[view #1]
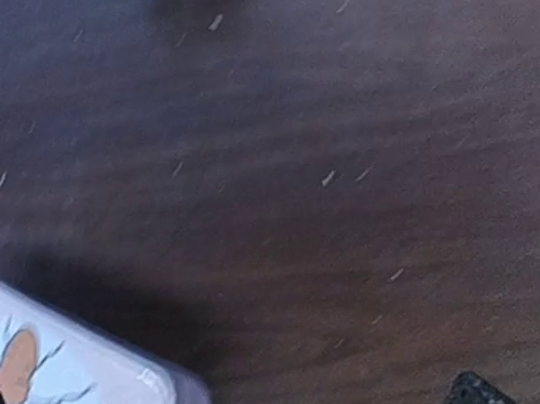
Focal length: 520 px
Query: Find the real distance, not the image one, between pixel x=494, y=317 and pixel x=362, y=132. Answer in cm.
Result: about 14.7 centimeters
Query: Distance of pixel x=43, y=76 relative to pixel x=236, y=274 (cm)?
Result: about 25.5 centimeters
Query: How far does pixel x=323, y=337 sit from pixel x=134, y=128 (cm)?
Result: about 20.6 centimeters
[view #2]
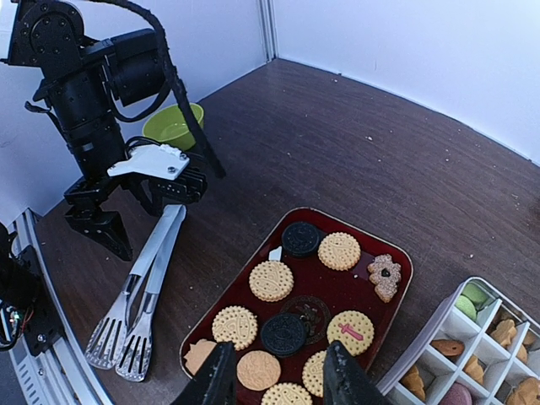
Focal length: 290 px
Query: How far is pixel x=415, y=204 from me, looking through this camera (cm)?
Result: about 36.3 centimeters
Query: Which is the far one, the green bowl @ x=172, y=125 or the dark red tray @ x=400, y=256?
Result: the green bowl
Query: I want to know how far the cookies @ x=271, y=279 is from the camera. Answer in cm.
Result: about 30.4 centimeters
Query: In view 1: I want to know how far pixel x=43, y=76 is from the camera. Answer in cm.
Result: about 41.6 centimeters
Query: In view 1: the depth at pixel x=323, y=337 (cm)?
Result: about 29.8 centimeters
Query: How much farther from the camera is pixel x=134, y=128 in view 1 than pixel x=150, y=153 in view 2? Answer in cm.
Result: 11.9 centimeters
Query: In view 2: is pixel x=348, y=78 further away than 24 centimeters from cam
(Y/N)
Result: Y
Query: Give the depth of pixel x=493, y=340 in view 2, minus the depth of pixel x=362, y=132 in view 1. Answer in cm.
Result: -15.0 centimeters
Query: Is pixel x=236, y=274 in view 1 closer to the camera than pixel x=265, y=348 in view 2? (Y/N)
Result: N
